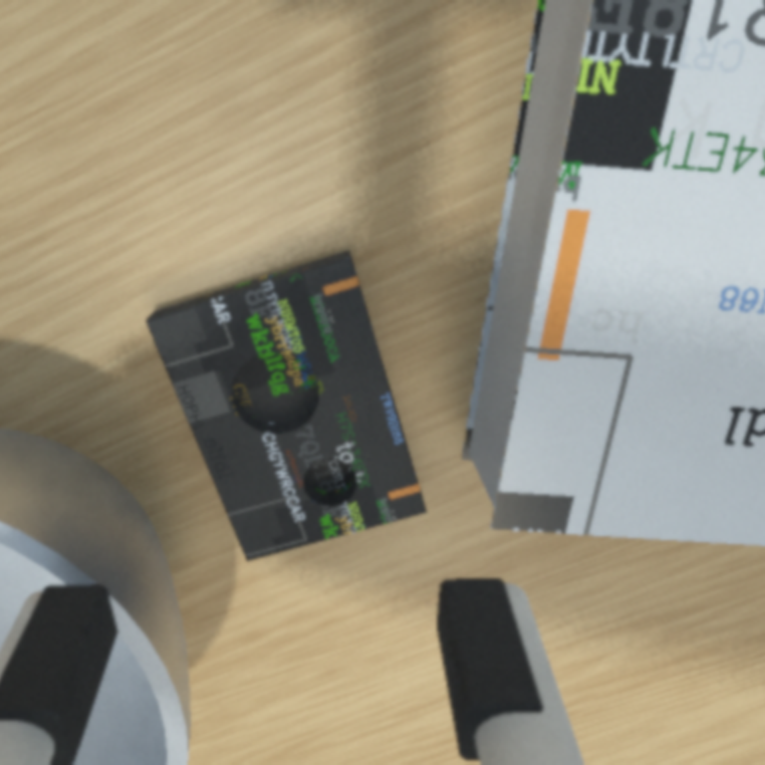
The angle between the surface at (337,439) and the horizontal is 0°.
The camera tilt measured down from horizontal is 69°.
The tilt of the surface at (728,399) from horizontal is 0°.
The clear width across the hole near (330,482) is 13 mm.
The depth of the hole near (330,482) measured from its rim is 7 mm.
